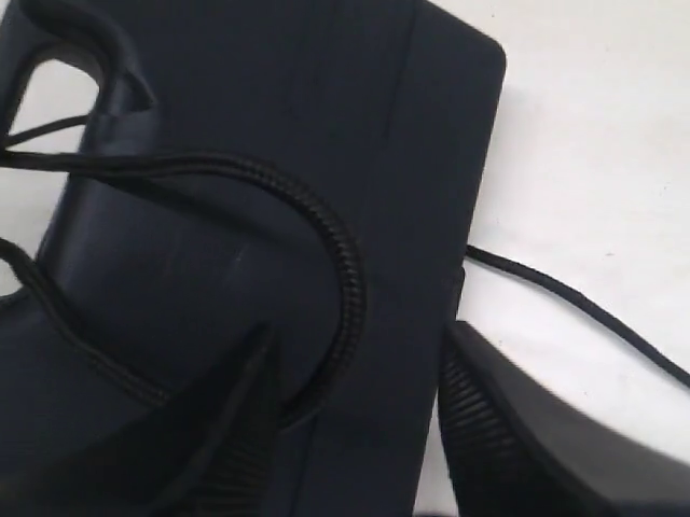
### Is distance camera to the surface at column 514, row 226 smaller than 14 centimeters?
nope

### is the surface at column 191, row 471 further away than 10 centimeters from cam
nope

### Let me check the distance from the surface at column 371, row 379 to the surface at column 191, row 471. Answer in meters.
Around 0.163 meters.

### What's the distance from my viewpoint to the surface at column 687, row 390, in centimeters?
Approximately 26.3 centimeters.

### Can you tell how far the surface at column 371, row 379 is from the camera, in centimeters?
Roughly 21.8 centimeters.

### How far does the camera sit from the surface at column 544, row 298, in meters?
Estimated at 0.288 meters.

